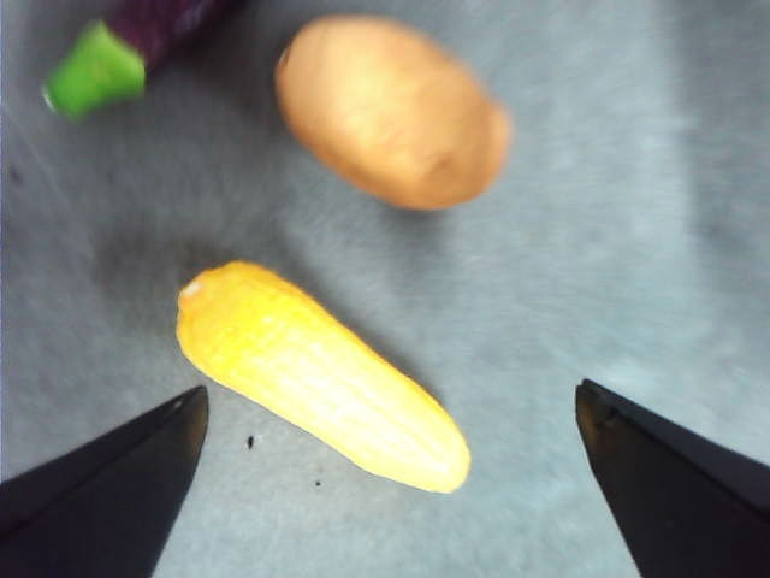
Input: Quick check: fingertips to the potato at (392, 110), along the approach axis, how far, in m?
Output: about 0.080 meters
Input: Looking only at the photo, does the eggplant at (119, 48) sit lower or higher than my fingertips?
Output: higher
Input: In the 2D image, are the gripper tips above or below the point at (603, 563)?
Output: above
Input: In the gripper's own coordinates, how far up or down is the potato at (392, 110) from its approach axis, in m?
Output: up by 0.064 meters
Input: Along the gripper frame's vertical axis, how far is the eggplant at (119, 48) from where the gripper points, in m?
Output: up by 0.083 meters
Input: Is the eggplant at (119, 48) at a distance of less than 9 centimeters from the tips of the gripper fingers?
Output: no
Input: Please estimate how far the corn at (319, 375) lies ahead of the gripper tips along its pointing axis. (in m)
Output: about 0.049 meters
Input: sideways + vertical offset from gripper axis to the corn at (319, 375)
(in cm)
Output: left by 2.5 centimeters, down by 2.0 centimeters
